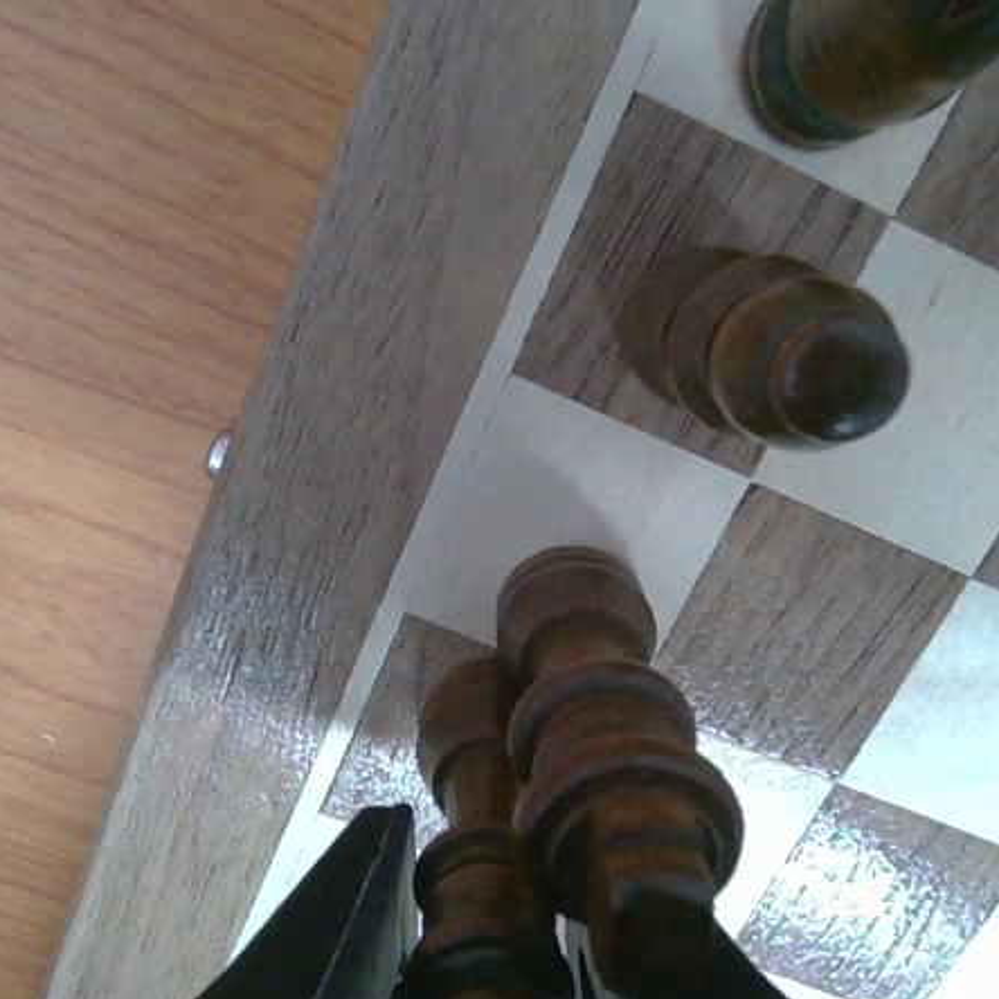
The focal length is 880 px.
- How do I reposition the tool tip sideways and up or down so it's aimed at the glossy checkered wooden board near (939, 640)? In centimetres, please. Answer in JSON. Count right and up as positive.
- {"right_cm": 5.4, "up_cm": 1.6}
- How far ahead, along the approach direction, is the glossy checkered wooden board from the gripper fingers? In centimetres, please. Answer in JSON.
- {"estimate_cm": 1.9}
